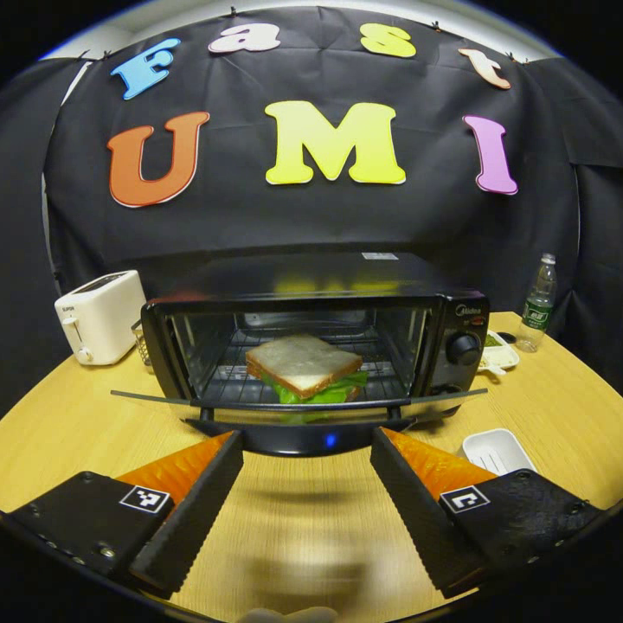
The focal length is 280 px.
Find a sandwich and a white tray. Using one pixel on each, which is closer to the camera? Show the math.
Sandwich: pixel (312, 373), depth ~ 30.3 cm
White tray: pixel (493, 451), depth ~ 22.3 cm
Depths: 22.3 < 30.3
Closer to the camera: white tray
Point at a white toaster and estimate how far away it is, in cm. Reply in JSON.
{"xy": [97, 308], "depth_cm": 38.0}
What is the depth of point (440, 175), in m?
0.546
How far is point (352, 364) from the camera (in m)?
0.320
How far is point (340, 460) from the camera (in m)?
0.265
